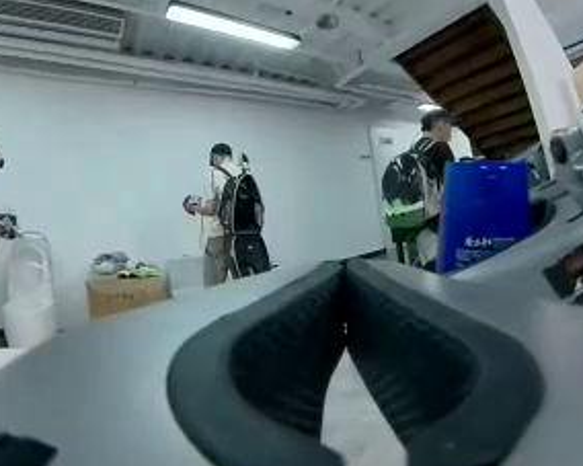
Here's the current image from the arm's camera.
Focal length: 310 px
Determine whether the bottle at [485, 210] is positioned farther from the camera than the point at [74, 7].
Answer: no
The bottle at [485, 210] to the point at [308, 220], how far? Roughly is fine.
Answer: 3.9 metres
Is the point at [54, 74] located more distant from the camera compared to the point at [308, 220]?
Answer: no
The point at [120, 257]: less than 7 metres from camera?
Answer: yes
Give the depth of the point at [171, 37] relative to the camera. Roughly is fine.
Answer: 2.7 metres
